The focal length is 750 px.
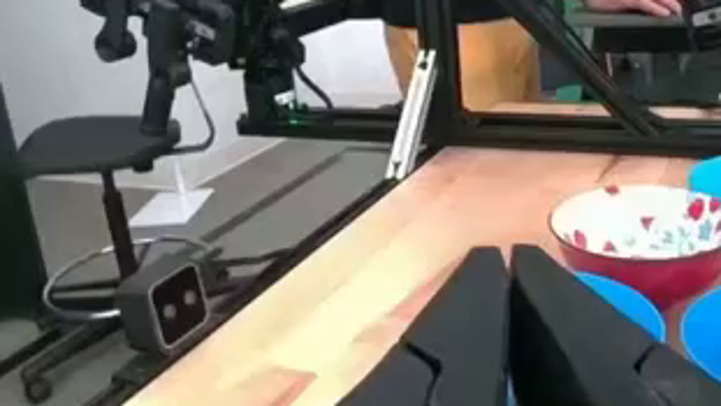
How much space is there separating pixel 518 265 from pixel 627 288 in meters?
0.338

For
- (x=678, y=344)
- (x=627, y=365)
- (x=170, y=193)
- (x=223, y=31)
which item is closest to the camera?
(x=627, y=365)

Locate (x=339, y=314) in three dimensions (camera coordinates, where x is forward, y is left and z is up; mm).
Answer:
(524, 12, -75)

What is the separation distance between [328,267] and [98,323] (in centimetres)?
183.6

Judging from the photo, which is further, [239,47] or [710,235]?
[239,47]

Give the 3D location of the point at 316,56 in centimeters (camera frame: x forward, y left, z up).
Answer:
(103.1, 5.8, 20.2)

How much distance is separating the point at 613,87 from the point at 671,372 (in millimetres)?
755

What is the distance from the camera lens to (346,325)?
0.509 m

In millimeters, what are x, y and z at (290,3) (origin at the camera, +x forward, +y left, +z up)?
(966, 88, 258)

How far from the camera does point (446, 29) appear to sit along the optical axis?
81.2cm

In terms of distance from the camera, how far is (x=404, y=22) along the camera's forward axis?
0.917 metres

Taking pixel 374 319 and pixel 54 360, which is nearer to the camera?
pixel 374 319

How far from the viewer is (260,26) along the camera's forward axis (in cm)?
89.5

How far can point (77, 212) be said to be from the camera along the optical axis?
10.157 ft

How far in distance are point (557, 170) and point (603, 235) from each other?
222mm

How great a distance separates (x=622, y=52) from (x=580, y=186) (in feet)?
1.824

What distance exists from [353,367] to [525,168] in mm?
366

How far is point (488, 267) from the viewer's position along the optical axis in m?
0.095

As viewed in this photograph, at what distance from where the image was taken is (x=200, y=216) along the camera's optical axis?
3055mm

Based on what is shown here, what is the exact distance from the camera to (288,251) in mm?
639

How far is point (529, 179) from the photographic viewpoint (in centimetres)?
72.5

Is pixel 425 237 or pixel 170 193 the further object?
pixel 170 193

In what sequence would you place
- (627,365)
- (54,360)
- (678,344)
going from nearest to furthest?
(627,365) → (678,344) → (54,360)
